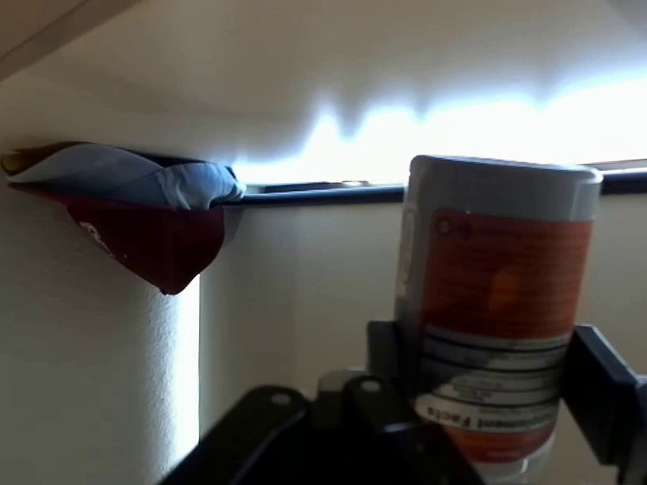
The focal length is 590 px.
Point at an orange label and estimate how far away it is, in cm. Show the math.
Location: (506, 262)
Opposite edges: (485, 461), (512, 218)
Apparent size = sqrt((512 - 485)^2 + (461 - 218)^2) = 244 px
Physical size: about 6.1 cm
Distance = focal length * physical size / apparent size = 590 * 6.1 / 244 = 14.8 cm
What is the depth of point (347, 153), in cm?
60.4
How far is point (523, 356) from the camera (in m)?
0.144
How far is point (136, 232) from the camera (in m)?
0.720
